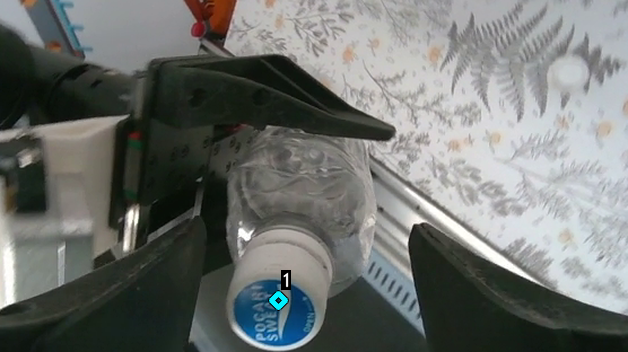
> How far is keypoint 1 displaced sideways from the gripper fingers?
Left: 0.8 centimetres.
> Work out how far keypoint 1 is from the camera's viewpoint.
12.6 centimetres.
